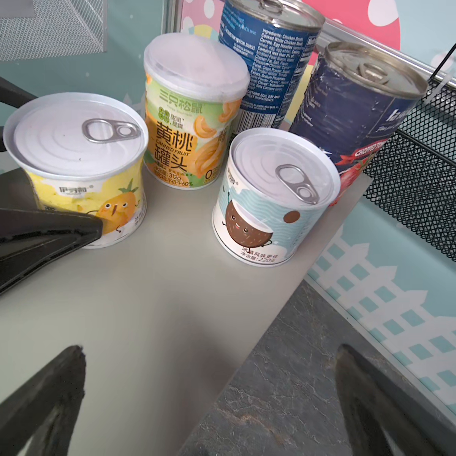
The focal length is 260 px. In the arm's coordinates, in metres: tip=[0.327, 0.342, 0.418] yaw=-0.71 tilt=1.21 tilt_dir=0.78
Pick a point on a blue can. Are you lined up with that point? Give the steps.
Blue can: at (363, 89)
Going straight down, the gripper lands at: (183, 393)
Offset right in the picture: about 0.091 m
Offset up in the picture: about 0.141 m
Picture right, in the arm's axes = (cos(yaw), sin(yaw)) = (cos(-0.71), sin(-0.71)) = (0.758, -0.652)
Picture up, in the arm's axes = (-sin(yaw), cos(yaw)) = (0.652, 0.758)
Move = offset right * picture right + offset up * picture up = 0.091 * (0.758, -0.652) + 0.141 * (0.652, 0.758) = (0.161, 0.048) m
Goal = tip + move = (0.327, 0.342) + (0.161, 0.048) = (0.488, 0.390) m
Distance to move = sqrt(0.161^2 + 0.048^2) = 0.168 m
Lined up (within 0.02 m)? 0.168 >= 0.02, so no
